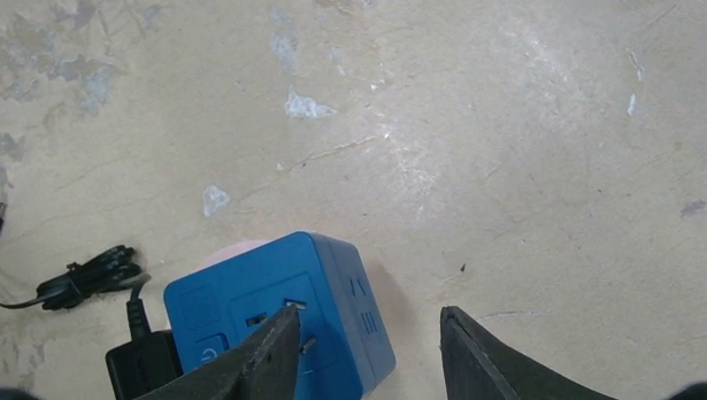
What's the distance from my viewpoint to point 178,385? Give it in cm. -> 8.4 cm
What's the distance from my viewpoint to point 130,81? Give it in cm. -> 30.6 cm
What's the distance from my viewpoint to point 127,20? Give it in cm. -> 31.4 cm
What's the distance from my viewpoint to point 502,285? Give it in cm. -> 22.7 cm
